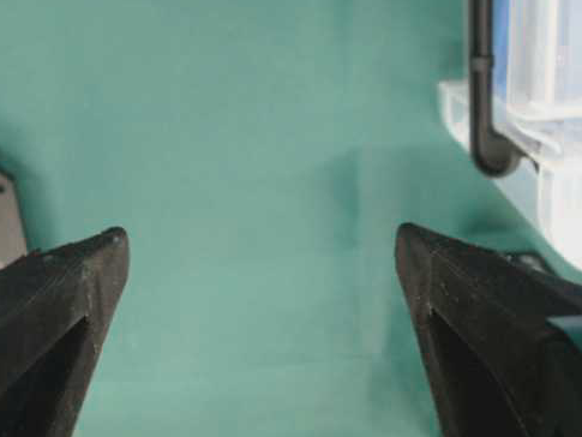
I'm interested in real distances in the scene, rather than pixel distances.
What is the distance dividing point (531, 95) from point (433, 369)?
0.463ft

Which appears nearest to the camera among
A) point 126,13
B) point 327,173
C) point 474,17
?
point 474,17

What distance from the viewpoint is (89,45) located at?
38.7 centimetres

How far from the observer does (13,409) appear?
0.420ft

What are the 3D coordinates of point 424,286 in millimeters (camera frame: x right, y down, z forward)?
(24, 12, 142)

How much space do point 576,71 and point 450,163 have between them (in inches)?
7.20

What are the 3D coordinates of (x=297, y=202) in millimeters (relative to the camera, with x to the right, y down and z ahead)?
(3, -9, 429)

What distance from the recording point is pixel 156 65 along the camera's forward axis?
1.292 feet

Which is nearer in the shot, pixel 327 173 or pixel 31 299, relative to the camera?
pixel 31 299

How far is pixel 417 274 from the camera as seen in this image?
5.76 inches

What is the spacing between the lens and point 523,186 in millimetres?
309

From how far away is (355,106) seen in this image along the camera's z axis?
41.2cm

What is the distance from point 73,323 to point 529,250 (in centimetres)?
36.1

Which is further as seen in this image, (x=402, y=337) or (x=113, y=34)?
(x=402, y=337)

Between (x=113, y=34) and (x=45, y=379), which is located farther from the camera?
(x=113, y=34)

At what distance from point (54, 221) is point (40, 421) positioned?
306mm

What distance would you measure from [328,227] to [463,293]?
0.31m

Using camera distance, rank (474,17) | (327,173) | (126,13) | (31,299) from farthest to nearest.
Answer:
(327,173) > (126,13) > (474,17) > (31,299)

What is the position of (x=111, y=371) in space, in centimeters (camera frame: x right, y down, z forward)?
(-10.9, 9.3, 45.8)

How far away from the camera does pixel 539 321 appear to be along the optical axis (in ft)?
0.34

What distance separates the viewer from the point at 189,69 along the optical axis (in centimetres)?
39.6

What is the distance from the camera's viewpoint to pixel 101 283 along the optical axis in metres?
0.16

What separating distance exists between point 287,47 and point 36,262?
0.29 metres
